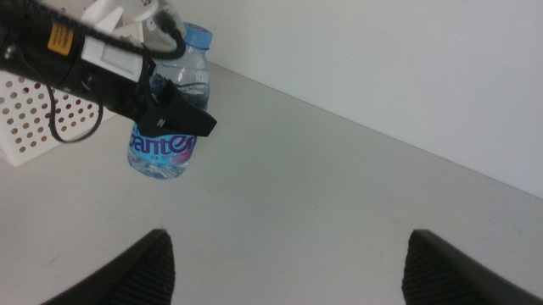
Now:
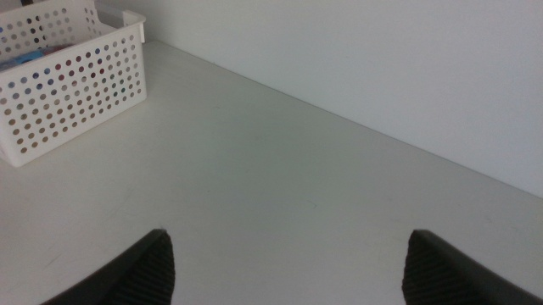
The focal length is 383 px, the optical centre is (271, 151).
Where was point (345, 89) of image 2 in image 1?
[345, 89]
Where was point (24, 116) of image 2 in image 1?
[22, 115]
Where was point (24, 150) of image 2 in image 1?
[22, 149]
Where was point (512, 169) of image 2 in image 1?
[512, 169]
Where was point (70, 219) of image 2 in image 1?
[69, 219]
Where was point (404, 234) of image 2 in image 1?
[404, 234]
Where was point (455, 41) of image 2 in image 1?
[455, 41]
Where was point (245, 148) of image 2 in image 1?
[245, 148]
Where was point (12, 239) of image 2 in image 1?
[10, 239]
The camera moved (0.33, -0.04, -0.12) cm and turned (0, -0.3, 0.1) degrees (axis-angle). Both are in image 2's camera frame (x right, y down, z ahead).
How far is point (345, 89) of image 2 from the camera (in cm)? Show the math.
Match in image 1: (345, 89)
Lens distortion: small
Corrected for the turn = (345, 89) rotated by (0, 0.3, -0.1) degrees = (347, 89)
Shift in x = 347 - 345 = 2 px, too small to triangulate
Estimated depth ≈ 63.7 cm
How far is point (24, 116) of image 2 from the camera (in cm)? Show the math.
Match in image 1: (22, 115)
Lens distortion: small
Corrected for the turn = (22, 115) rotated by (0, 0.3, -0.1) degrees = (25, 116)
Shift in x = 25 - 24 = 1 px, too small to triangulate
Estimated depth ≈ 49.7 cm
